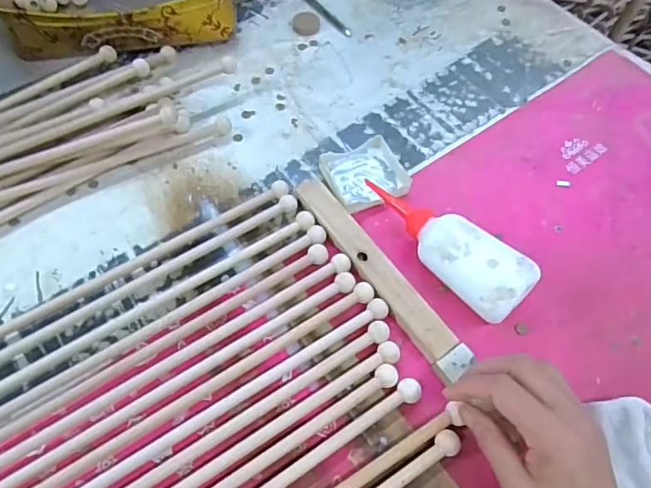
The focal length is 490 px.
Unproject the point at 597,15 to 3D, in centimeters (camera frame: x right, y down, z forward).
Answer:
(61.3, -51.7, 111.6)

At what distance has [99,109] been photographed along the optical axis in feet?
1.65

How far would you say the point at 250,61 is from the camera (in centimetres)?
59.8

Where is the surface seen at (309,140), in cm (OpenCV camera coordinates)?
(-1.9, -11.6, 54.3)

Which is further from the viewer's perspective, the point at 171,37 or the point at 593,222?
the point at 171,37

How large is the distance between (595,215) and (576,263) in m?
0.07

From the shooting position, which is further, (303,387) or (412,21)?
(412,21)

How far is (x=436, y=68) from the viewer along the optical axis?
604mm

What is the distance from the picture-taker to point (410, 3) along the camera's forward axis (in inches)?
25.81

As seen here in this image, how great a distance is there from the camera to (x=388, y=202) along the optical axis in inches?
19.55

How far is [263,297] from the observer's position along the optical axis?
0.45 meters

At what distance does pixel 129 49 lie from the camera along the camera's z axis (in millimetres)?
587

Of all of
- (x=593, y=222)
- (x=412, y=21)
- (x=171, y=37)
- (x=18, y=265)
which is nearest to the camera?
(x=18, y=265)

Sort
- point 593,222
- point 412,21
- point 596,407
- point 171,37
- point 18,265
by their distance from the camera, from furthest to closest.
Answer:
point 412,21, point 171,37, point 593,222, point 18,265, point 596,407

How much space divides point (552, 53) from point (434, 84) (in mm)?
163

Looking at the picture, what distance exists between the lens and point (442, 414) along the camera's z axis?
395mm

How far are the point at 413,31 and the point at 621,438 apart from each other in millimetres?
507

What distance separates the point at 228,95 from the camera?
57.0 cm

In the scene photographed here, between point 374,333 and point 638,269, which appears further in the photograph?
point 638,269

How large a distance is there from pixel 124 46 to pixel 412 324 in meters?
0.47

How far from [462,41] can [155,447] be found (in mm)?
577

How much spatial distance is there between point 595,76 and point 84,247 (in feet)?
2.01

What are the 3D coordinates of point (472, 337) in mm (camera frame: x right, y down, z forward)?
(129, 83, 437)
